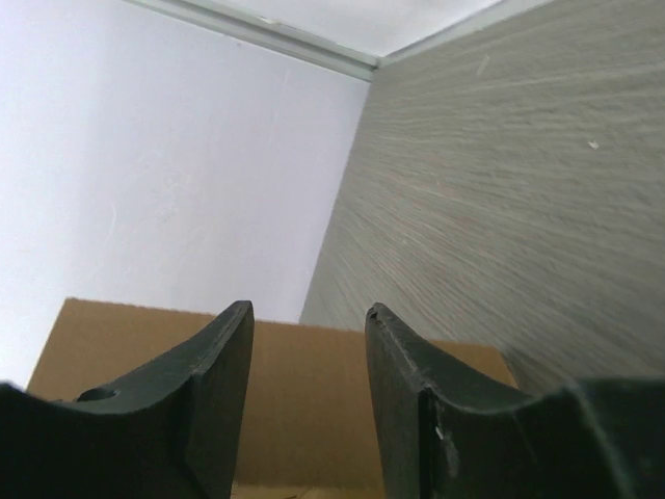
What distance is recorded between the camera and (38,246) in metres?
0.634

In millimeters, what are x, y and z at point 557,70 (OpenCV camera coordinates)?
(107, -86, 218)

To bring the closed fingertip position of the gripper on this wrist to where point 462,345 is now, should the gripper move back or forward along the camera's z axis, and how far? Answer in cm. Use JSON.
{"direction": "forward", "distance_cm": 5.7}

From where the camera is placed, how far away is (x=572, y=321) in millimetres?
173

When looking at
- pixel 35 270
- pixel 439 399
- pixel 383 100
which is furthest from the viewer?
pixel 35 270

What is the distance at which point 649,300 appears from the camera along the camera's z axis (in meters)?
0.144

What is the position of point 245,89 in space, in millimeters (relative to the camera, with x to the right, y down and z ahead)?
(-121, -221, 621)

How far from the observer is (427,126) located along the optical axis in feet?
1.175

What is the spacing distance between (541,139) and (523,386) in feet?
0.375

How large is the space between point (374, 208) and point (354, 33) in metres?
0.212

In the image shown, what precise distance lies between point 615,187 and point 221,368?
0.507 ft

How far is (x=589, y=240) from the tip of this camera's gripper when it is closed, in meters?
0.112

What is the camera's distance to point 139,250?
0.659 metres

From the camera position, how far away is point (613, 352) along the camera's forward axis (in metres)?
0.152

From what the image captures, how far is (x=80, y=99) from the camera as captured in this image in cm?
59.0

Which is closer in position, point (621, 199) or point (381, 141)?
point (621, 199)

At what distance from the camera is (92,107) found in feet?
1.954

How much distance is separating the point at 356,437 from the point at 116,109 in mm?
597

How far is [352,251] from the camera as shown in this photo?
1.543ft

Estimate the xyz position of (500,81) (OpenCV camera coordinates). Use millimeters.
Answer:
(98, -98, 266)

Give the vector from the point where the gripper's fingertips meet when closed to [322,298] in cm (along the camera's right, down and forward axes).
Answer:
(-0.4, 4.0, 39.6)

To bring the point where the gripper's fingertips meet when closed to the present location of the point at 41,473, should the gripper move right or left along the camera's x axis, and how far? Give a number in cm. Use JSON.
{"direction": "left", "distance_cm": 1.8}

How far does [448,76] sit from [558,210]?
7.37 inches

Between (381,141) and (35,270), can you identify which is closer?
(381,141)

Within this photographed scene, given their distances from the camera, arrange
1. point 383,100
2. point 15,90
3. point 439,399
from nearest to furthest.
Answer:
point 439,399, point 383,100, point 15,90

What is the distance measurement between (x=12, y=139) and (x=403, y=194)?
1.796 feet

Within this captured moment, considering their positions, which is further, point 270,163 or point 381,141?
point 270,163
